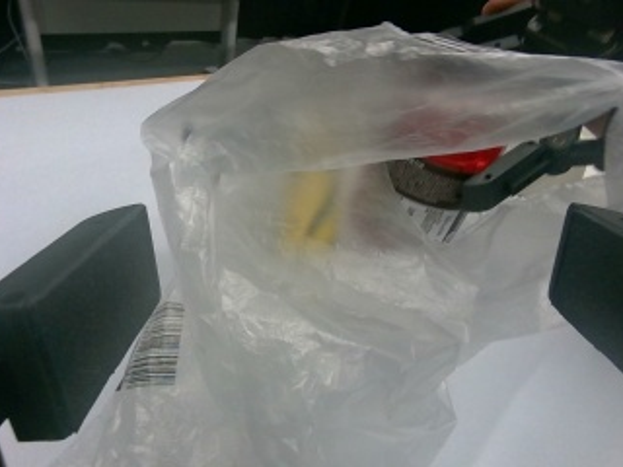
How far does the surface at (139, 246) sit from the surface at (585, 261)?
9 centimetres
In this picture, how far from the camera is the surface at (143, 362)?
21 centimetres
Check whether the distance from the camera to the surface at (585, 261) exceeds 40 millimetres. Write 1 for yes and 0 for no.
1
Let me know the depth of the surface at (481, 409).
24 centimetres
